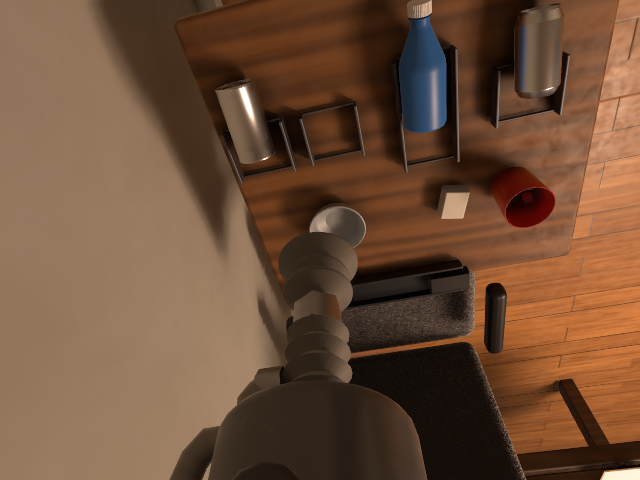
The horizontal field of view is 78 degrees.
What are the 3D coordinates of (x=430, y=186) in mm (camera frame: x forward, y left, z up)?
(759, -212, 102)

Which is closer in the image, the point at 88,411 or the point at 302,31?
the point at 88,411

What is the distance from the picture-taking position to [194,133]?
3.237ft

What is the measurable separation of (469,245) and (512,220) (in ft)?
0.441

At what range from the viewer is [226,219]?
109.5cm

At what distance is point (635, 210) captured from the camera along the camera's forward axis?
5.696ft

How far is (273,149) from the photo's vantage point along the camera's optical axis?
658 mm

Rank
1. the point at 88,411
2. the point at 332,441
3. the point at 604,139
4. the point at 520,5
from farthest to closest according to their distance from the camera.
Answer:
the point at 604,139, the point at 520,5, the point at 88,411, the point at 332,441

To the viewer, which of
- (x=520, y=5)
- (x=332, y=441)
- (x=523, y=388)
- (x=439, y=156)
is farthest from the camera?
(x=523, y=388)

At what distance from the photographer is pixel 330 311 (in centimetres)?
10.2

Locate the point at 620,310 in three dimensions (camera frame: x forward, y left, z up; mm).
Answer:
(2128, -1613, -378)

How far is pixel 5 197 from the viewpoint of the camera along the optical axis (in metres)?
0.434

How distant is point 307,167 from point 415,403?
0.873 metres

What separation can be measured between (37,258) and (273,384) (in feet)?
1.601

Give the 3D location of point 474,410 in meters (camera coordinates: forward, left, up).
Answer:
(1.173, -0.457, -0.504)

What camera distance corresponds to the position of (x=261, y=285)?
1301 millimetres

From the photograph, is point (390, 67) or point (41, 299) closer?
point (41, 299)

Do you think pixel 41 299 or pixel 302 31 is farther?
pixel 302 31

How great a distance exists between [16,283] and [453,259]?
0.763 metres

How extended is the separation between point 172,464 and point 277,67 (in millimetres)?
659

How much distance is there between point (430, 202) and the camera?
781 millimetres

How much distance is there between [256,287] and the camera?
124.5 cm

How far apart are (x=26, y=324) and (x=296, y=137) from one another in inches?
18.54
